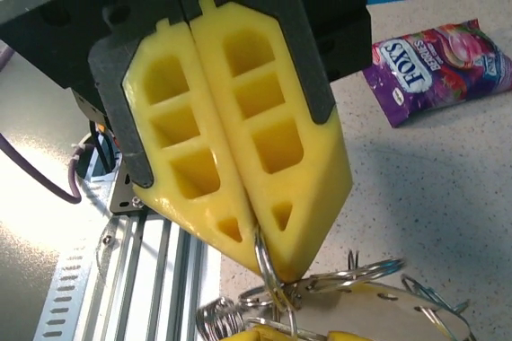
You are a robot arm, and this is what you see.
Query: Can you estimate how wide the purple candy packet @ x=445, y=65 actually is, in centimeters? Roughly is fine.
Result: Roughly 15 centimeters
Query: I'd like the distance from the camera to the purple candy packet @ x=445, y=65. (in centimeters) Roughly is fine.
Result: Roughly 40 centimeters
